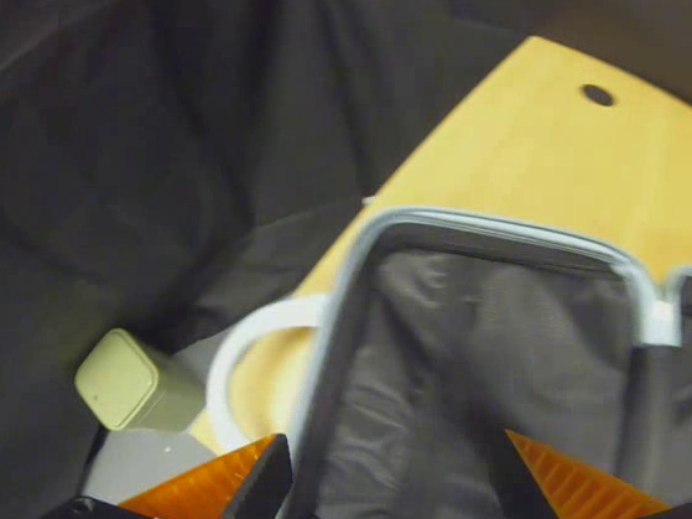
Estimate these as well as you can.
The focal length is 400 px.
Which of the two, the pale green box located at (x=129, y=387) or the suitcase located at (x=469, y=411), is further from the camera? pale green box
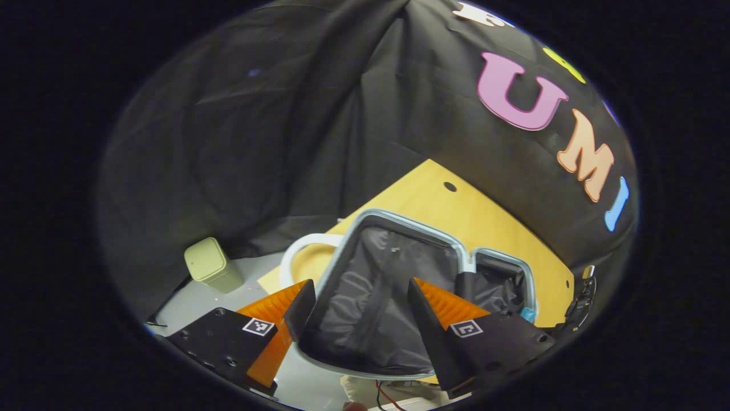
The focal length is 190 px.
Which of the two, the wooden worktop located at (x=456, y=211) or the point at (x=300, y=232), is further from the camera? point at (x=300, y=232)
